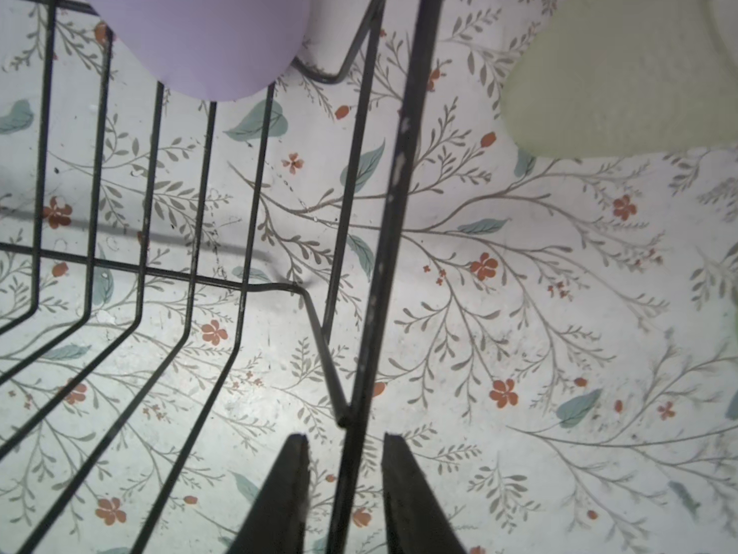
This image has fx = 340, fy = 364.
Is the point at (335, 404) in front of the point at (690, 158), as seen from the camera? Answer yes or no.
Yes
The point at (335, 53) further away than the point at (653, 505)? Answer yes or no.
No
i need the depth for the point at (445, 225)
Report lengths in centimetres. Reply in plain English.
The point at (445, 225) lies at roughly 19.9 cm from the camera.
Find the depth of the point at (543, 436). Report lengths in centimetres. Reply in plain English.
The depth of the point at (543, 436) is 22.7 cm.
